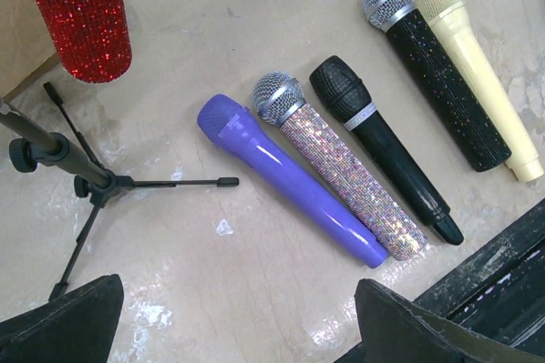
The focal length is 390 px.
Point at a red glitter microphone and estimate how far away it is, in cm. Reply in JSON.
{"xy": [84, 22], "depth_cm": 18.4}
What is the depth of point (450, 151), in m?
0.439
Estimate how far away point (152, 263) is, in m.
0.394
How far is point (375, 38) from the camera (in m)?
0.439
